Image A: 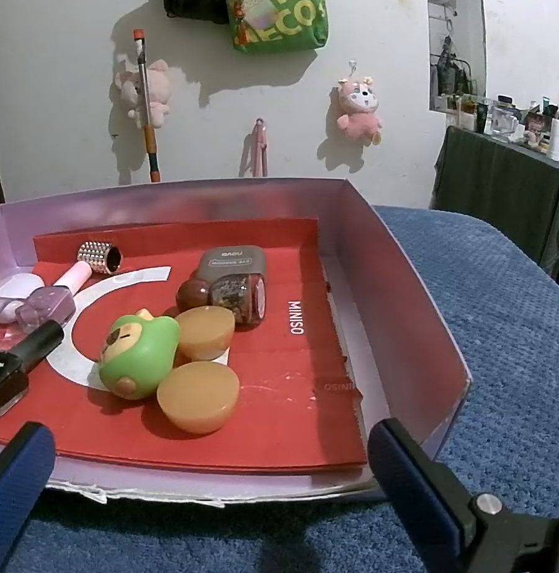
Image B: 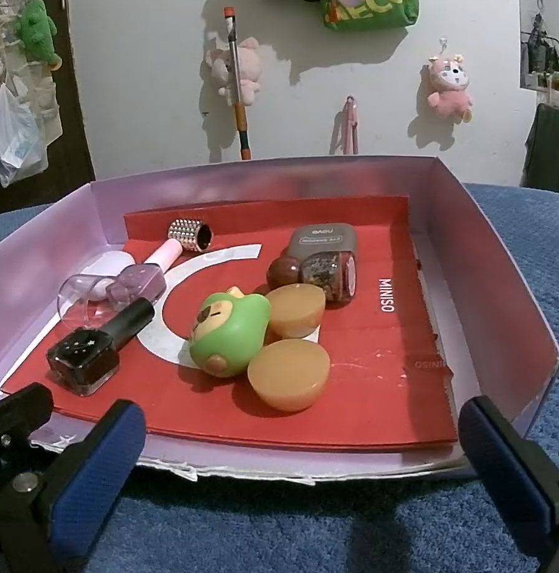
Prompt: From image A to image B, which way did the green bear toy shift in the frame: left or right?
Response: right

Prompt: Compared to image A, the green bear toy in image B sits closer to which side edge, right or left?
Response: right

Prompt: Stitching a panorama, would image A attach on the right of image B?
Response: yes

